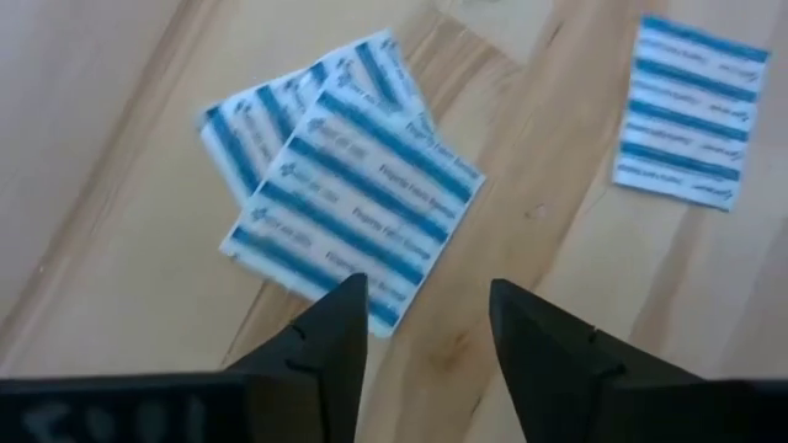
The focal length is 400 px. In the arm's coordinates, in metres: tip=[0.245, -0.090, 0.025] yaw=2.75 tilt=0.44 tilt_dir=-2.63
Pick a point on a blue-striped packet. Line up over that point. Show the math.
Blue-striped packet: at (357, 204)
Going straight down, the gripper lands at: (409, 282)
Offset right in the picture ≈ -0.017 m
Offset up in the picture ≈ 0.025 m
Picture right, in the arm's axes = (cos(yaw), sin(yaw)) = (cos(2.75), sin(2.75)) = (-0.924, 0.382)
Picture up, in the arm's axes = (-sin(yaw), cos(yaw)) = (-0.382, -0.924)
Move = offset right · picture right + offset up · picture up = -0.017 · (-0.924, 0.382) + 0.025 · (-0.382, -0.924) = (0.006, -0.030) m
New position = tip + move = (0.245, -0.090) + (0.006, -0.030) = (0.251, -0.120) m
Length of the move = √(0.006² + (-0.030)²) = 0.031 m
Lined up already (within 0.02 m)? 0.031 ≥ 0.02, so no
